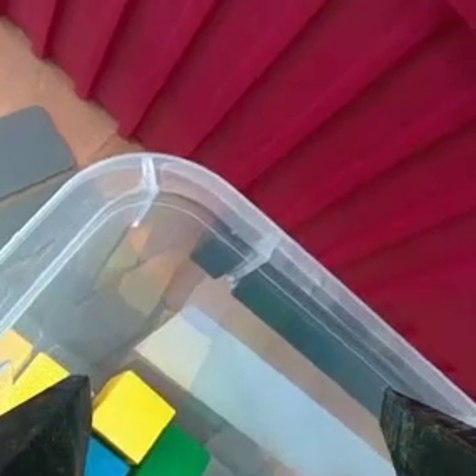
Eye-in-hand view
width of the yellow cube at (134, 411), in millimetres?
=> 32 millimetres
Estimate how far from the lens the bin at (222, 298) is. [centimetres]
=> 17.3 centimetres
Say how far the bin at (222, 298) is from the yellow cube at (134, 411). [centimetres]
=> 8.4 centimetres
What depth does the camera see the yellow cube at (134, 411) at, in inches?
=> 9.2 inches
